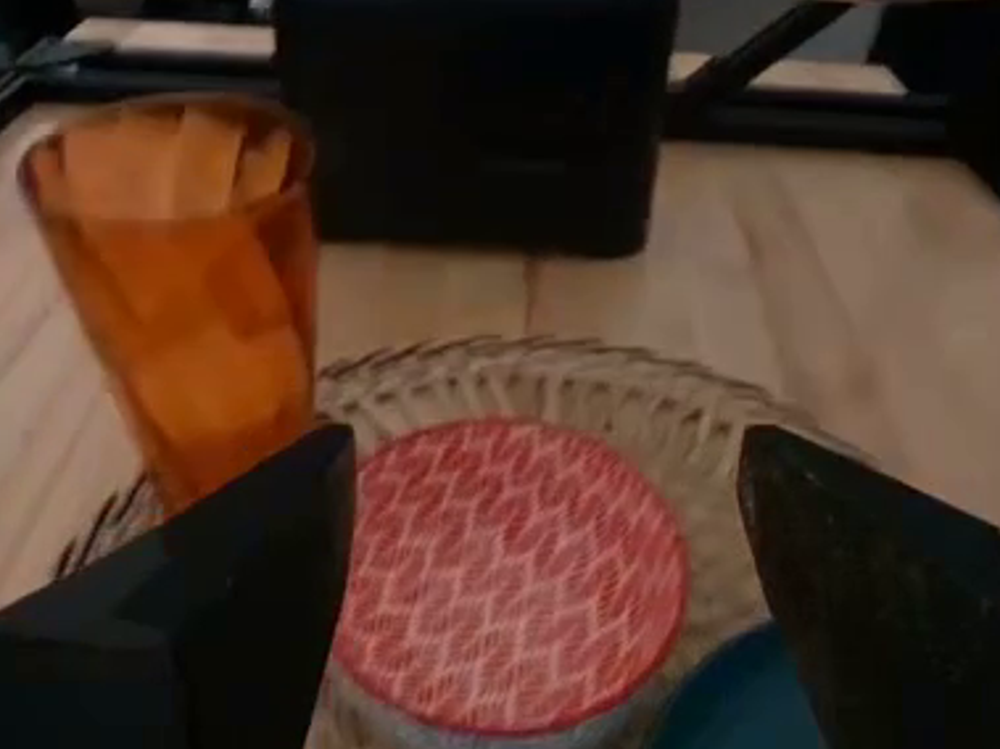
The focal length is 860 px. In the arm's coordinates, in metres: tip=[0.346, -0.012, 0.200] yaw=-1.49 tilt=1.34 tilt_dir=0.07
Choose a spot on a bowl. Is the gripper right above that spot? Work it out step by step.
Bowl: pixel (494, 578)
Where the gripper would land: below the picture
Offset right in the picture ≈ -0.001 m
Offset up in the picture ≈ 0.099 m
Picture right, in the arm's axes = (cos(yaw), sin(yaw)) = (cos(-1.49), sin(-1.49)) = (0.081, -0.997)
Picture up, in the arm's axes = (-sin(yaw), cos(yaw)) = (0.997, 0.081)
Move = offset right · picture right + offset up · picture up = -0.001 · (0.081, -0.997) + 0.099 · (0.997, 0.081) = (0.099, 0.009) m
New position = tip + move = (0.346, -0.012) + (0.099, 0.009) = (0.445, -0.003) m
Length of the move = √(0.099² + 0.009²) = 0.099 m
Lined up (within 0.02 m)? 0.099 ≥ 0.02, so no
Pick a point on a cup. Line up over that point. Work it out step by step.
Cup: pixel (178, 288)
Where the gripper would land: below the picture
Offset right in the picture ≈ -0.096 m
Offset up in the picture ≈ 0.128 m
Picture right, in the arm's axes = (cos(yaw), sin(yaw)) = (cos(-1.49), sin(-1.49)) = (0.081, -0.997)
Picture up, in the arm's axes = (-sin(yaw), cos(yaw)) = (0.997, 0.081)
Move = offset right · picture right + offset up · picture up = -0.096 · (0.081, -0.997) + 0.128 · (0.997, 0.081) = (0.120, 0.106) m
New position = tip + move = (0.346, -0.012) + (0.120, 0.106) = (0.466, 0.094) m
Length of the move = √(0.120² + 0.106²) = 0.160 m
Lined up already (within 0.02 m)? 0.160 ≥ 0.02, so no
